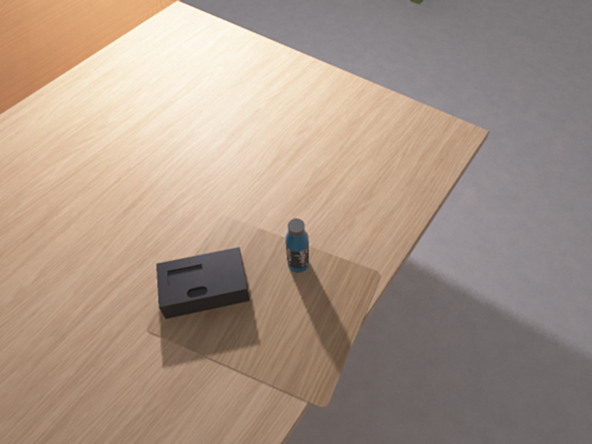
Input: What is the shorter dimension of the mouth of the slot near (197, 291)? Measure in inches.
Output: 0.7
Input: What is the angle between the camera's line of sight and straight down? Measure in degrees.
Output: 36
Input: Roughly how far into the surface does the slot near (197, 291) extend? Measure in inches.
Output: 0.3
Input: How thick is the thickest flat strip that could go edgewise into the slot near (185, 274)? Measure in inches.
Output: 1.3
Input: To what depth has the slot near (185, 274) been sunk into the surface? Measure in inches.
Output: 0.2
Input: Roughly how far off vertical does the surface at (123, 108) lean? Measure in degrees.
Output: 90
